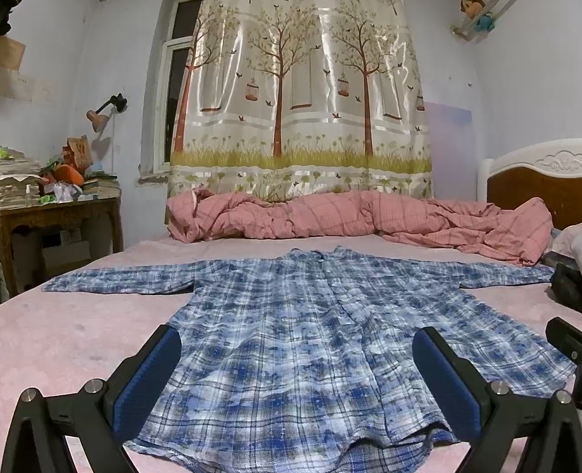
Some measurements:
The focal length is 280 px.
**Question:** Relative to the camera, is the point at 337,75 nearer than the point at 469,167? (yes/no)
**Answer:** yes

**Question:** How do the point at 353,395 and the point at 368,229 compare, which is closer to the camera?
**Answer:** the point at 353,395

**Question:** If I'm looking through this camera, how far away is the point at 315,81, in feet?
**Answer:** approximately 4.2 feet

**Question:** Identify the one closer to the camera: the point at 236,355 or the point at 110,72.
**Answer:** the point at 236,355

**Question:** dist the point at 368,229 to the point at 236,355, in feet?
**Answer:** approximately 3.3 feet

